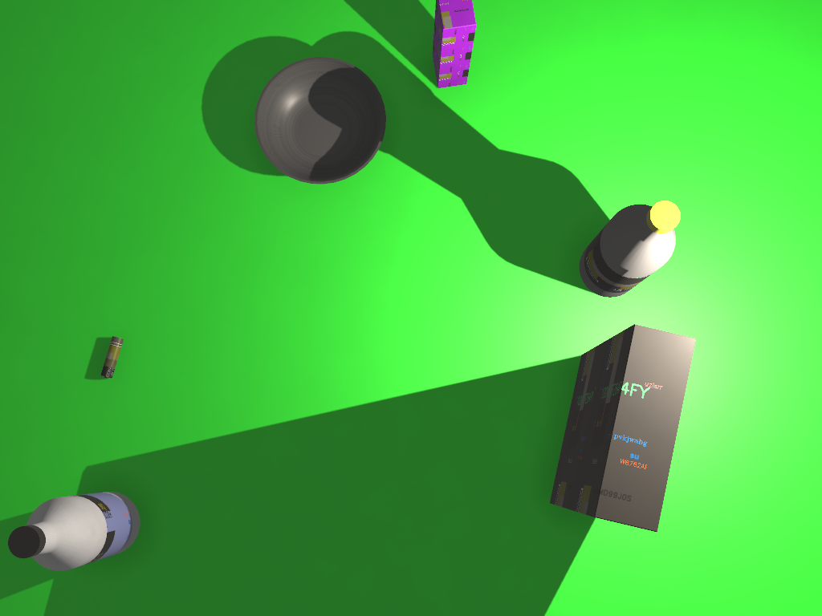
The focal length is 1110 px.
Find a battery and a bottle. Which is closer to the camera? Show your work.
Battery: pixel (111, 357), depth ≈ 135.6 cm
Bottle: pixel (77, 530), depth ≈ 113.1 cm
Compare the depths: 113.1 < 135.6
Closer: bottle
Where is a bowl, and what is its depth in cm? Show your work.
Location: (320, 120)
Edges: (254, 120), (385, 120)
Apparent size = 385 - 254 = 131 px
Real size ≈ 16.1 cm
Depth = focal length × real size / apparent size = 1110 × 16.1 / 131 = 136.4 cm
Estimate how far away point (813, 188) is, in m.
1.403
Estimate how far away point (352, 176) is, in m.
1.402
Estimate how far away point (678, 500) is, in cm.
135.0
